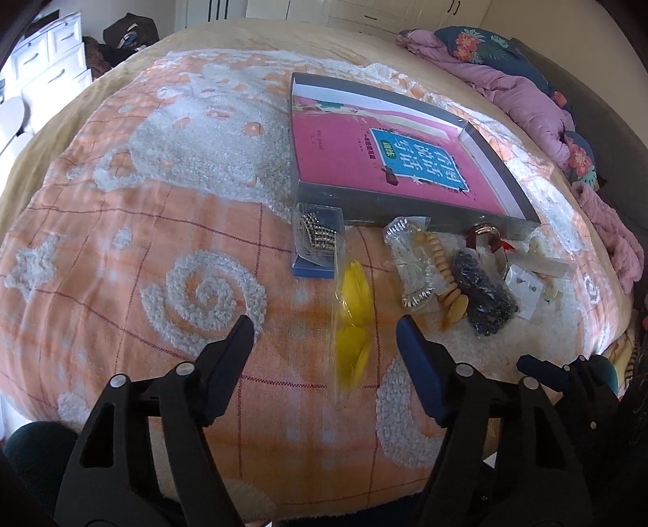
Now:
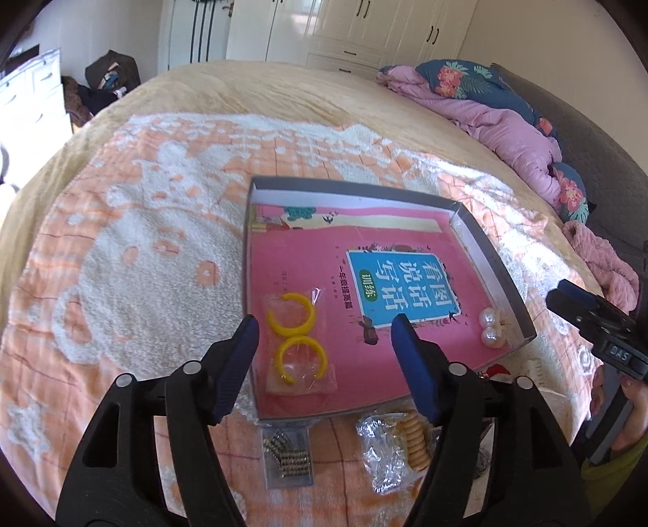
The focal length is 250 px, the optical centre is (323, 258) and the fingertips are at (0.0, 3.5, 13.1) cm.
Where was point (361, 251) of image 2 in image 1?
[381, 130]
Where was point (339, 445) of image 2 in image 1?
[368, 251]
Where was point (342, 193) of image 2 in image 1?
[366, 95]
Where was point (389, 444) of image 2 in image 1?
[415, 254]
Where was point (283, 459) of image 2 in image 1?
[315, 231]
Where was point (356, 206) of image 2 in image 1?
[377, 108]
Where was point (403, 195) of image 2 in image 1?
[417, 104]
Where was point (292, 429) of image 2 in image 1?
[327, 207]
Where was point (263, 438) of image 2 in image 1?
[299, 215]
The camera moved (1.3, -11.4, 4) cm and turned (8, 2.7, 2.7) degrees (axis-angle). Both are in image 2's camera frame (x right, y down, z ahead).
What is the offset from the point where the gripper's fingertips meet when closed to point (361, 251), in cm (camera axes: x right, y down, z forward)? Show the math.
In image 1: (381, 130)
Lens distortion: too large to triangulate
Depth by eye ≈ 26.0 cm
Right of the camera = (x - centre x) * depth / focal length = (361 - 323) * 26.0 / 250 = 4.0 cm
Down from the camera = (y - centre y) * depth / focal length = (251 - 258) * 26.0 / 250 = -0.7 cm
Offset = (right, down, depth) - fingertips = (4.0, -0.7, 26.0) - (0.0, 3.5, 13.1) = (4.0, -4.2, 12.9) cm
Between the fingers? no
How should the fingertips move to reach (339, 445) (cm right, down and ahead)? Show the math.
In image 1: (368, 251)
Lens distortion: too large to triangulate
Depth by eye ≈ 14.0 cm
Right of the camera ≈ 1.1 cm
Down from the camera ≈ 13.2 cm
Offset = (right, down, depth) - fingertips = (1.1, 13.2, 14.0) - (0.0, 3.5, 13.1) = (1.1, 9.7, 0.9) cm
Between the fingers? no
